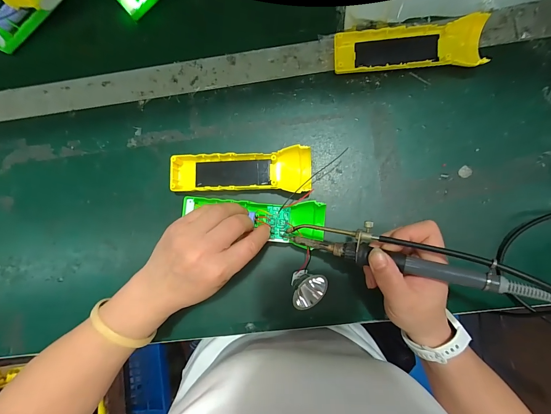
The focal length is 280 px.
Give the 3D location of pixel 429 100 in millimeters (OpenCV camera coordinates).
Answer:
(183, -125, 325)

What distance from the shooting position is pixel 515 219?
0.307m

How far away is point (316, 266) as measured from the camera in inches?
12.45

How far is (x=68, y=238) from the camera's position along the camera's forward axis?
13.66 inches

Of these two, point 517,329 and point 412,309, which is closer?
point 412,309

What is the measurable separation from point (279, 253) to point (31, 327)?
325 mm

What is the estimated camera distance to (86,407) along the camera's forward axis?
259 millimetres

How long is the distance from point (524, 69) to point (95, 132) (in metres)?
0.520

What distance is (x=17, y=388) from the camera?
24.2 cm

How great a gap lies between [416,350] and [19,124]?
542 mm

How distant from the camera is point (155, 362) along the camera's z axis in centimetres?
51.2

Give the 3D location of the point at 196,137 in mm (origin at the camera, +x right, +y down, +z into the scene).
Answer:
(-98, -86, 346)

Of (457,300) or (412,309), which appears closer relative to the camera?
(412,309)

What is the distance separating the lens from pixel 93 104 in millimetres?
363

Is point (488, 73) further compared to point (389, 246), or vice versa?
point (488, 73)

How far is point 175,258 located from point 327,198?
0.181 m

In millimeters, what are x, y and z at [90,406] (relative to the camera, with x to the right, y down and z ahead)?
(-176, 191, 263)

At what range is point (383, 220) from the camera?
0.316 meters

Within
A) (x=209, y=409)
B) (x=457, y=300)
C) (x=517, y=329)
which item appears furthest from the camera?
(x=517, y=329)

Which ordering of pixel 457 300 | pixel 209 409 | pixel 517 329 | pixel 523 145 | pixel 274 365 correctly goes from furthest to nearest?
pixel 517 329, pixel 457 300, pixel 523 145, pixel 274 365, pixel 209 409

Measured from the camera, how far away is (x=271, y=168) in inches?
12.76

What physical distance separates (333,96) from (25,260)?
0.431 metres

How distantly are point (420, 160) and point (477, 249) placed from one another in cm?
11.7
